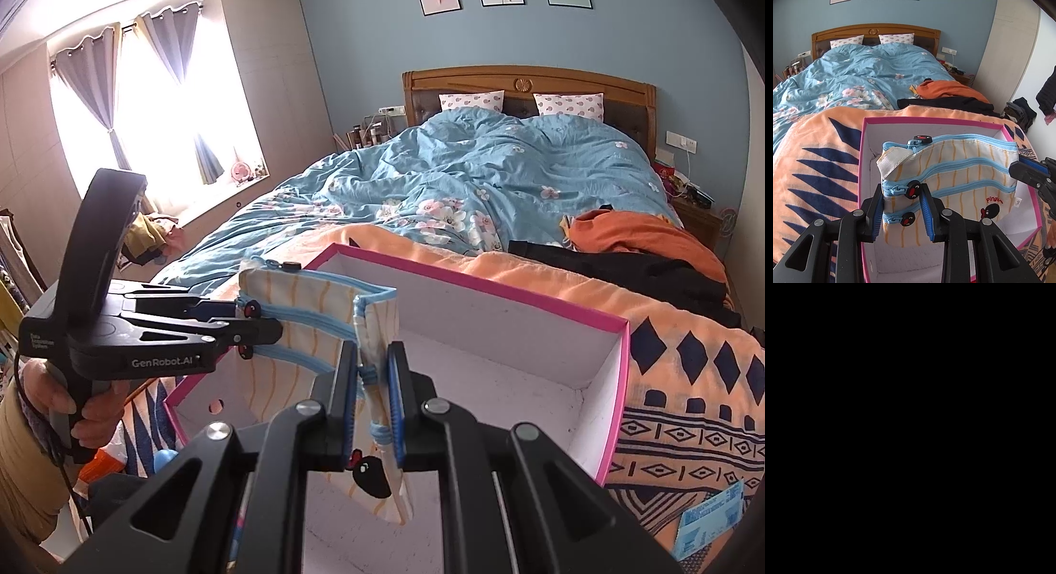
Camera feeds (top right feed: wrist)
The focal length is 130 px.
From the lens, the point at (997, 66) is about 1489 millimetres away.
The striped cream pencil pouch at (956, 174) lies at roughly 136 millimetres from the camera.
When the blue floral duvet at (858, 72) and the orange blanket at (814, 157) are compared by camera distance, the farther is the blue floral duvet.
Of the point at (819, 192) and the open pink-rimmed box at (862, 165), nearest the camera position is the open pink-rimmed box at (862, 165).
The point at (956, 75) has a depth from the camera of 1645 millimetres.
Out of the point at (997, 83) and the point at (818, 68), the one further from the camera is the point at (997, 83).
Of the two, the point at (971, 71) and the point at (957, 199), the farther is the point at (971, 71).
